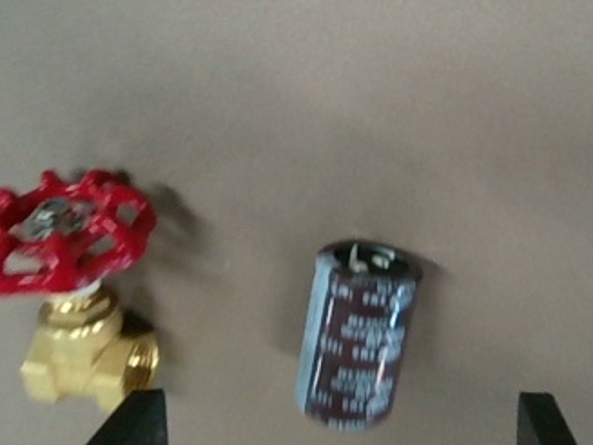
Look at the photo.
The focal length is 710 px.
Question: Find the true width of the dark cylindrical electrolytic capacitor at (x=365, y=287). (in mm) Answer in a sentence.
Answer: The width across the dark cylindrical electrolytic capacitor at (x=365, y=287) works out to 27 millimetres.

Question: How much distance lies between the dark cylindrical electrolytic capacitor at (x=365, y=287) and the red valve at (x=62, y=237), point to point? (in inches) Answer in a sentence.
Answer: Between the dark cylindrical electrolytic capacitor at (x=365, y=287) and the red valve at (x=62, y=237), the distance is 3 inches.

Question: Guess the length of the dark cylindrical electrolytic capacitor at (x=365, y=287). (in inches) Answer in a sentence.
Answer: Along its longest axis, the dark cylindrical electrolytic capacitor at (x=365, y=287) measures 2 inches.

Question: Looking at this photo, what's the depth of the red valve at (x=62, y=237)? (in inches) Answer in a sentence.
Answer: From the lens, the red valve at (x=62, y=237) is about 7 inches away.

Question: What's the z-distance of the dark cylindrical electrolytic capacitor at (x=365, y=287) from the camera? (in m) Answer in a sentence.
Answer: Looking through the camera, the dark cylindrical electrolytic capacitor at (x=365, y=287) is about 0.19 metres away.

